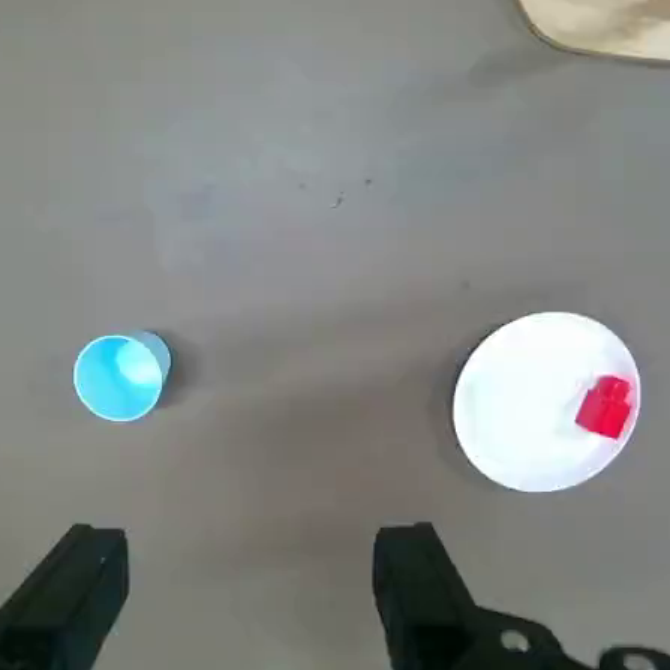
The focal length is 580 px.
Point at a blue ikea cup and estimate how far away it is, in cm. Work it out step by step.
Location: (119, 375)
Edge pixels: (122, 335), (122, 421)
Span in the image = 421 - 335 = 86 px
Actual span ≈ 8.2 cm
Distance = focal length * actual span / span in the image = 580 * 8.2 / 86 = 55.3 cm
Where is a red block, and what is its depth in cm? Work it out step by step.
Location: (604, 406)
Edge pixels: (595, 434), (620, 376)
Span in the image = sqrt((620 - 595)^2 + (434 - 376)^2) = 63 px
Actual span ≈ 6.1 cm
Distance = focal length * actual span / span in the image = 580 * 6.1 / 63 = 56.2 cm
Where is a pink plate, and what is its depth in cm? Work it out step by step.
Location: (528, 421)
Edge pixels: (453, 402), (640, 402)
Span in the image = 640 - 453 = 187 px
Actual span ≈ 18.8 cm
Distance = focal length * actual span / span in the image = 580 * 18.8 / 187 = 58.3 cm
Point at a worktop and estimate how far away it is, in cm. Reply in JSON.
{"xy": [303, 168], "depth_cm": 54.0}
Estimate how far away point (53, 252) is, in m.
0.558
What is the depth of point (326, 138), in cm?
53.4
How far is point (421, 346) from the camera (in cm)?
57.3
